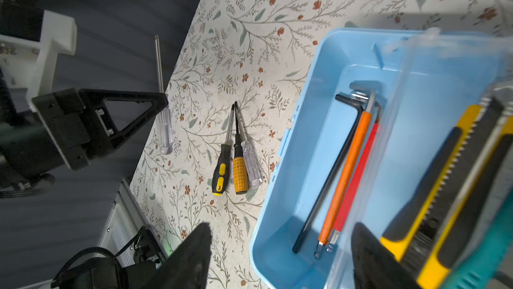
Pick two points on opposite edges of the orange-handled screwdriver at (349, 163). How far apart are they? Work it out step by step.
Physical size: about 20.0 cm
Opposite edges: (316, 259), (374, 93)
Size in pixels = sqrt((374 - 316)^2 + (259 - 93)^2) = 176 px
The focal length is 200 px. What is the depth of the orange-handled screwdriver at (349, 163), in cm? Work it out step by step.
Depth = focal length * physical size / size in pixels = 200 * 20.0 / 176 = 22.7 cm
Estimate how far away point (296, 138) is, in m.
0.242
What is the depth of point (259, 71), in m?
0.385
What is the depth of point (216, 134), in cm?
41.3
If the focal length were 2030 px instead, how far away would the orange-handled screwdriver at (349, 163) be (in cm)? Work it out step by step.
Depth = focal length * physical size / size in pixels = 2030 * 20.0 / 176 = 230.7 cm
